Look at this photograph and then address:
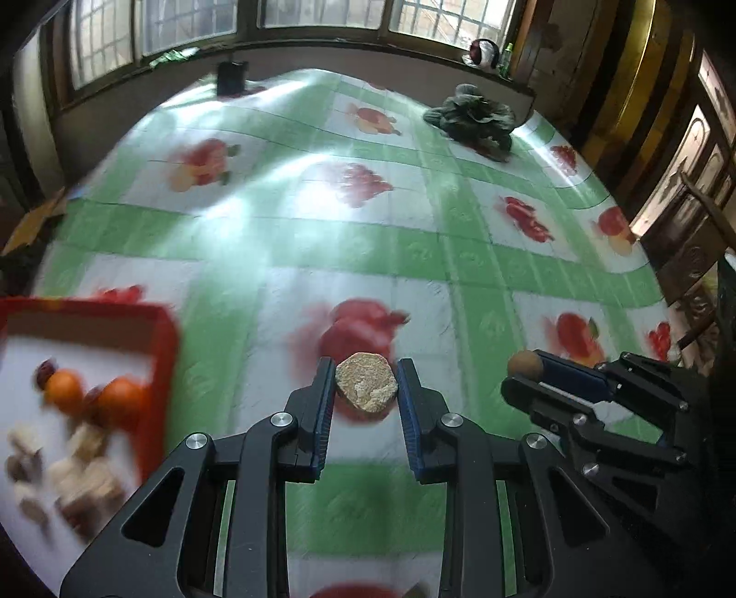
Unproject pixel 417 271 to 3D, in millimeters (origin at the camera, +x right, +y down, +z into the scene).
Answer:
(44, -24, 228)

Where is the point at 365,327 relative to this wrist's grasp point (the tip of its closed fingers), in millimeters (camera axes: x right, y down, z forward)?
(1, -17, 62)

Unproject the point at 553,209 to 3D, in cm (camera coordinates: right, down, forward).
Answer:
(29.0, -14.1, 35.0)

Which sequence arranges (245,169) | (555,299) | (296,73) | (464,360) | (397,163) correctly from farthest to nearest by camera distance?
1. (296,73)
2. (397,163)
3. (245,169)
4. (555,299)
5. (464,360)

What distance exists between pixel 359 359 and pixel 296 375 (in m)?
0.063

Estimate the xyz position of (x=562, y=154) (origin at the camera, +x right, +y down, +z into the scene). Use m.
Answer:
(0.398, -0.295, 0.410)

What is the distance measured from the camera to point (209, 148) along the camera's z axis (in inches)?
10.54

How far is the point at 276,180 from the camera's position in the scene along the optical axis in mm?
279

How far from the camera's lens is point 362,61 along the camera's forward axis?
2.920 ft

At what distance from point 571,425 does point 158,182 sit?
0.397 m

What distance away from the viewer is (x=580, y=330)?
21.9 cm

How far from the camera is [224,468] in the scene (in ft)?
0.207

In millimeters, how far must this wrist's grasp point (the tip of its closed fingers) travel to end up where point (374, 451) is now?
53

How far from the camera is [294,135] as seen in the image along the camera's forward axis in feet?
1.062

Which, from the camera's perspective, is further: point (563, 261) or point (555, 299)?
point (563, 261)

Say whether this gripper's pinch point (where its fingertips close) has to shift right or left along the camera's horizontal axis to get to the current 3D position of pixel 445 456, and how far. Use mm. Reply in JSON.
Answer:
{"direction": "right", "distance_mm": 23}

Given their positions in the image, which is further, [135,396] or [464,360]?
[464,360]

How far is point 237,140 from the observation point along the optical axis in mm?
285

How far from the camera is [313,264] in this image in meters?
0.218

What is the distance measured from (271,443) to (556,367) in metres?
0.148

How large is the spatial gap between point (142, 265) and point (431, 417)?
0.255 meters

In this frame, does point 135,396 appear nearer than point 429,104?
Yes

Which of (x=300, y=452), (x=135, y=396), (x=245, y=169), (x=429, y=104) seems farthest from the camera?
(x=429, y=104)

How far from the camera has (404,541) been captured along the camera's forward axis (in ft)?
0.373

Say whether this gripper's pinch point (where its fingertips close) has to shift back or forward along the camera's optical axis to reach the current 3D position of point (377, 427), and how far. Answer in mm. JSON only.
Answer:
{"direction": "forward", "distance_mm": 23}

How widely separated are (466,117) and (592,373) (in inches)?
18.73

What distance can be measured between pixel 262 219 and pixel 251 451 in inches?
8.75
